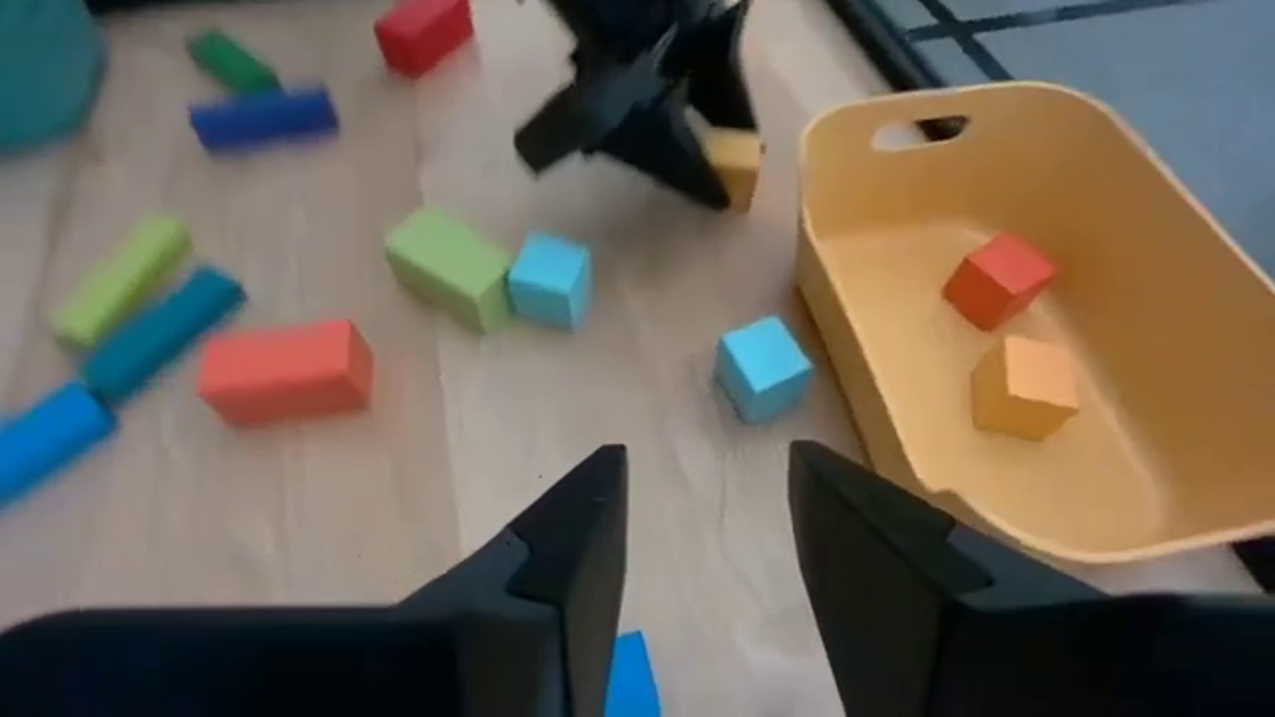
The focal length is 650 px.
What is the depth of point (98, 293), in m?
0.302
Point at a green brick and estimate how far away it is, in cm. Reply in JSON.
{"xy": [449, 263], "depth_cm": 29.5}
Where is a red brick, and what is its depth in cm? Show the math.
Location: (285, 373)
Edge pixels: (279, 327), (290, 418)
Size in the image = √((290 - 279)² + (418 - 327)²) = 92 px
Actual size ≈ 3.9 cm
Depth = focal length · actual size / size in the image = 650 · 3.9 / 92 = 27.6 cm
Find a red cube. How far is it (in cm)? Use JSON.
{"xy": [1001, 279], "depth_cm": 29.2}
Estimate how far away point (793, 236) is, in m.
0.349
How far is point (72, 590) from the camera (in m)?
0.244
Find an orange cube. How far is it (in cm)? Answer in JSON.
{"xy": [1026, 385], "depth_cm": 26.2}
